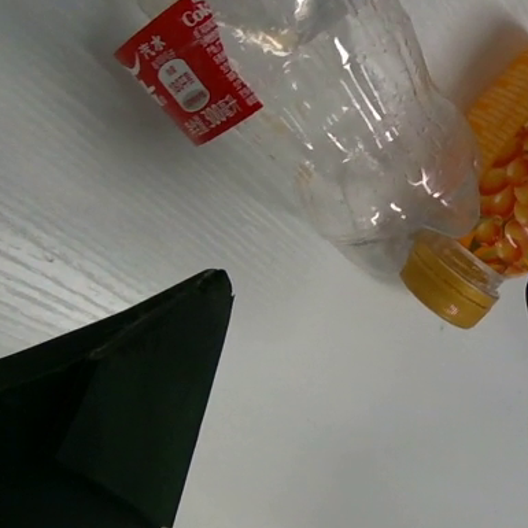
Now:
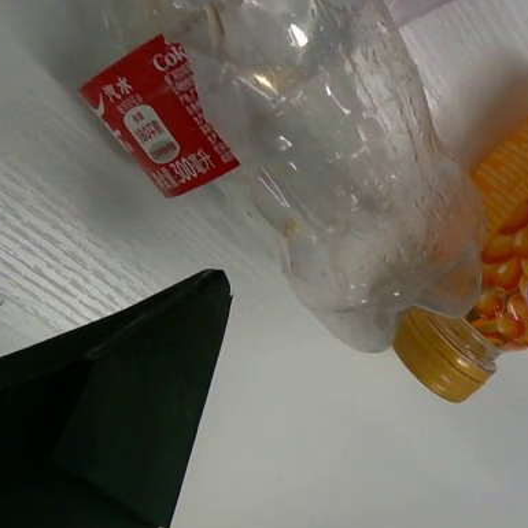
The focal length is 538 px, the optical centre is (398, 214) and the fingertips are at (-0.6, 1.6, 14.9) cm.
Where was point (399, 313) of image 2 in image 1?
[409, 235]
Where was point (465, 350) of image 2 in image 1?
[470, 278]
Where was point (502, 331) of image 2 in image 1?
[502, 256]
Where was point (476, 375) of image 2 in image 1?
[482, 300]
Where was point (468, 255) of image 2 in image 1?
[466, 182]
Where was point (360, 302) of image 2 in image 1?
[372, 227]
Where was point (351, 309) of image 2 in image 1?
[364, 234]
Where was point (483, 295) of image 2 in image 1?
[482, 224]
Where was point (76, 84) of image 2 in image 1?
[110, 50]
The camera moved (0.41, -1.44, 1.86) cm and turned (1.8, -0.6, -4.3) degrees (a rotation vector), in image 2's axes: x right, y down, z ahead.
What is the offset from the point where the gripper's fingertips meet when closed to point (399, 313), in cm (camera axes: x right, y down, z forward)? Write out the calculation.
In image 1: (409, 235)
Lens distortion: small
Without the rotation = (409, 235) rotated by (-1.8, 0.6, 4.3) degrees = (412, 253)
Parallax in y = 253 − 313 = -60 px
Pixels from centre = 253 − 214 = 39 px
Depth = (focal length × move down − pixels from centre × move ahead) ÷ parallax = (538 × (-1.44) − 39 × 1.86) ÷ (-60) = (-774.72 − 72.54) ÷ (-60) = -847.26 ÷ (-60) = 14.1 cm
Right of the camera = (x − centre x) × depth ÷ focal length = (399 − 398) × 14.1 ÷ 538 = 0.0 cm
Down from the camera = (y − centre y) × depth ÷ focal length = (313 − 214) × 14.1 ÷ 538 = 2.6 cm
Offset = (right, down, depth) − fingertips = (0.0, 2.6, 14.1) − (-0.6, 1.6, 14.9) = (0.6, 1.0, -0.8) cm
Would the fingertips close on that exact spot? yes
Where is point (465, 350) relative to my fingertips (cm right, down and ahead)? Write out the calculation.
In image 1: (470, 278)
Lens distortion: small
Without the rotation = (470, 278) rotated by (-1.8, 0.6, 4.3) degrees = (470, 301)
Parallax in y = 301 − 350 = -49 px
Pixels from centre = 301 − 214 = 87 px
Depth = (focal length × move down − pixels from centre × move ahead) ÷ parallax = (538 × (-1.44) − 87 × 1.86) ÷ (-49) = (-774.72 − 161.82) ÷ (-49) = -936.54 ÷ (-49) = 19.1 cm
Right of the camera = (x − centre x) × depth ÷ focal length = (465 − 398) × 19.1 ÷ 538 = 2.4 cm
Down from the camera = (y − centre y) × depth ÷ focal length = (350 − 214) × 19.1 ÷ 538 = 4.8 cm
Offset = (right, down, depth) − fingertips = (2.4, 4.8, 19.1) − (-0.6, 1.6, 14.9) = (3.0, 3.2, 4.2) cm
Would the fingertips close on that exact spot? no
